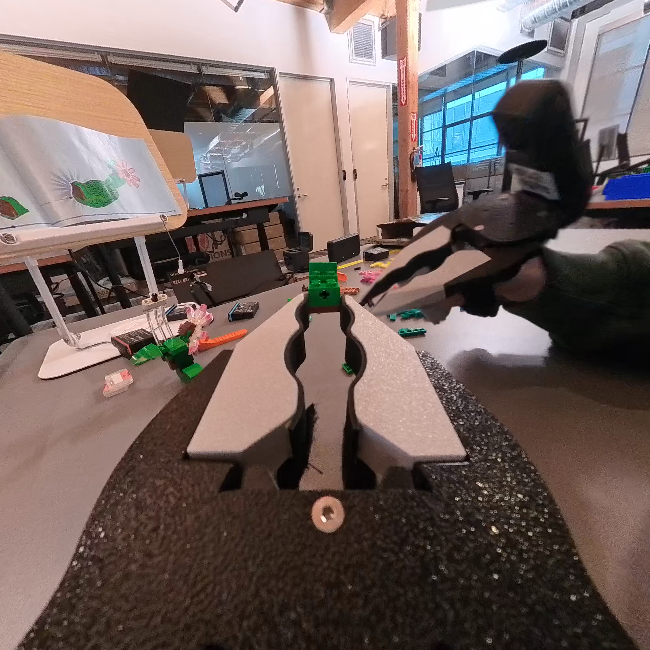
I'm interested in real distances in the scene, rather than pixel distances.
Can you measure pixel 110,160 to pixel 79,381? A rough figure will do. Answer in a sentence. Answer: The segment joining pixel 110,160 and pixel 79,381 has a length of 32 cm.
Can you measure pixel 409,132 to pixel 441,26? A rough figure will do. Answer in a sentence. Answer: The segment joining pixel 409,132 and pixel 441,26 has a length of 197 cm.
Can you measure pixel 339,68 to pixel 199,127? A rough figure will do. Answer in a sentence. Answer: The segment joining pixel 339,68 and pixel 199,127 has a length of 233 cm.
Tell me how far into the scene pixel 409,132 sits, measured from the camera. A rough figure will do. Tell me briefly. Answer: The camera is separated from pixel 409,132 by 342 cm.
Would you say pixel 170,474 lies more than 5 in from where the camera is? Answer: No.
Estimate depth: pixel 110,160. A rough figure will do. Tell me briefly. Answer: Pixel 110,160 appears at a camera distance of 40 cm.
